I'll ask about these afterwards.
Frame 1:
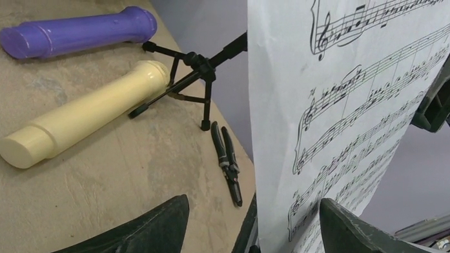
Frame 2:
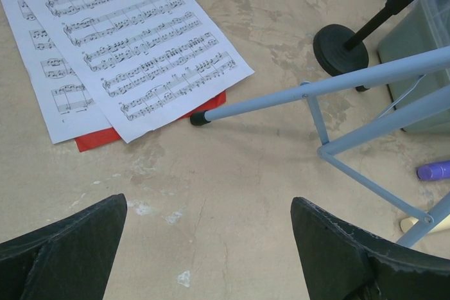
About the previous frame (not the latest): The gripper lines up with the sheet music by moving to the right.
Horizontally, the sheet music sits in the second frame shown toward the left.
